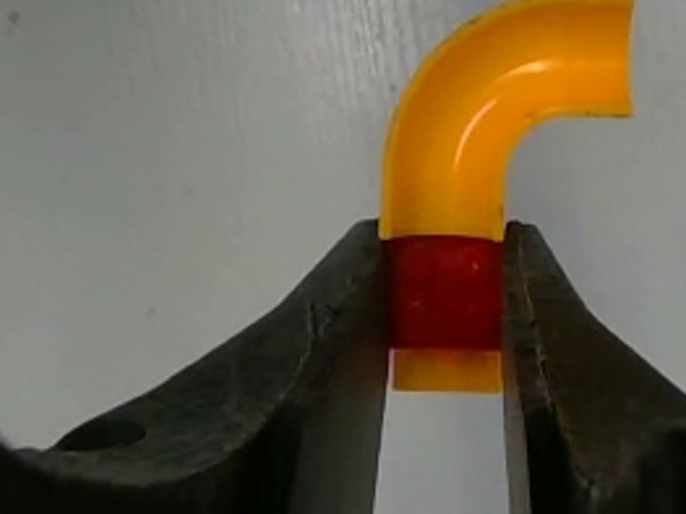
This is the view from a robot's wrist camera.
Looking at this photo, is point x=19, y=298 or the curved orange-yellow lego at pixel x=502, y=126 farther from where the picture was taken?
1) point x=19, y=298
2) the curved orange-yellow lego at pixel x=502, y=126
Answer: 1
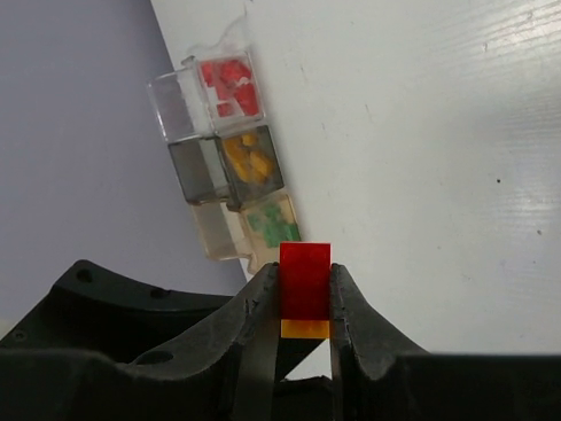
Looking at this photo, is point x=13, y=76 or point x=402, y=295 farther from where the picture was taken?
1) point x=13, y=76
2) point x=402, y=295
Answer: 1
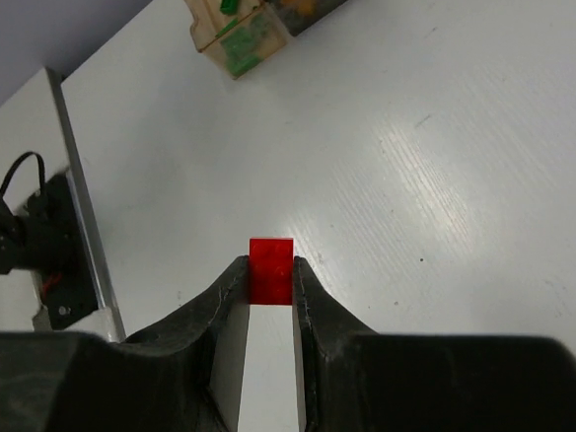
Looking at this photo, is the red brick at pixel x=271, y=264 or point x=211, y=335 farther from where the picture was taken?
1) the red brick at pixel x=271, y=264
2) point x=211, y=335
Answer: 1
